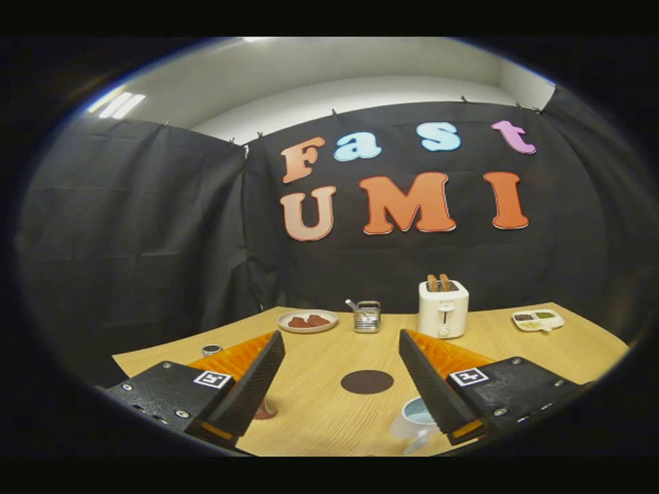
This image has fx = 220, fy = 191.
Query: Tell me how much more distant the point at column 508, row 318 is than the round dark brown coaster at column 367, row 381. Answer in m. Round it.
Result: 0.15
Query: I want to know how far the round pale plate at column 307, row 321 is from the camera. Answer in m. Round it.
Result: 0.77
Query: The round dark brown coaster at column 367, row 381 and the round pale plate at column 307, row 321: distance (m)? Round it.
Result: 0.43
